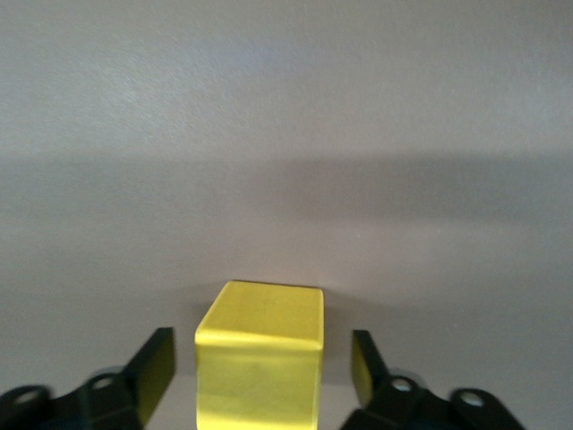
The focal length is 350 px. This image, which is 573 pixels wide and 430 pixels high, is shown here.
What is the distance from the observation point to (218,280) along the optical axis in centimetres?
17.5

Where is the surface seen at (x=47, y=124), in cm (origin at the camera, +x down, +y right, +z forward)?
(-4.4, -11.5, 16.4)

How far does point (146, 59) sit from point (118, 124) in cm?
3.2

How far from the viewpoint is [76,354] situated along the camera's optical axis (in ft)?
0.631

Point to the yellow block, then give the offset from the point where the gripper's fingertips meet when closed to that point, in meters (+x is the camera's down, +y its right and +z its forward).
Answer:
(261, 358), offset (-0.007, 0.001, -0.037)

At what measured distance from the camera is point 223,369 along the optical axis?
0.422 feet

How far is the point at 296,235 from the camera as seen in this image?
0.546 feet

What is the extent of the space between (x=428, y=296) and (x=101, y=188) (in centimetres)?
16.9

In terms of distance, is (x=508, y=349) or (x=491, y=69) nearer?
(x=491, y=69)

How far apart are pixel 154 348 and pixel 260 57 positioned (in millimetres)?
127

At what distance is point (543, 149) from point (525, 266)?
5.4 cm

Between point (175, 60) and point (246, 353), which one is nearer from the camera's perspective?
point (246, 353)

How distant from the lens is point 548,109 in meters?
0.145

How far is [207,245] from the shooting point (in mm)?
171

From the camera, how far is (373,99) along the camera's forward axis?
0.492ft

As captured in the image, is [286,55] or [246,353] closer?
[246,353]

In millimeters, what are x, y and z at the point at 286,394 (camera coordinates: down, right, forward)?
(67, -1, 129)

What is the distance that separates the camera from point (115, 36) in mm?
153
